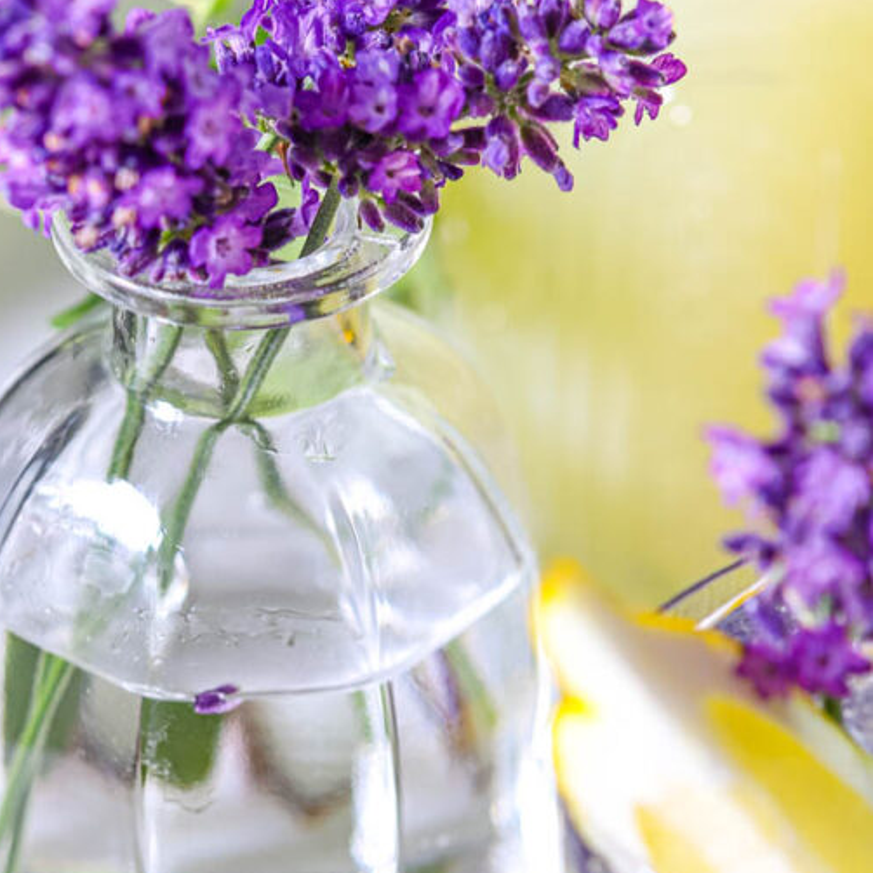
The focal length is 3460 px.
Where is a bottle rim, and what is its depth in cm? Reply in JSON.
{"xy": [261, 287], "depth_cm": 36.9}
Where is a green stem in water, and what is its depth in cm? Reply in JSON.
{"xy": [59, 672], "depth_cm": 40.7}
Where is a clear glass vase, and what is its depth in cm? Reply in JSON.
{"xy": [246, 708], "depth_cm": 40.0}
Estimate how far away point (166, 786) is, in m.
0.409
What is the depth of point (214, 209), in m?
0.338
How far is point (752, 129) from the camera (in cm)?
46.3
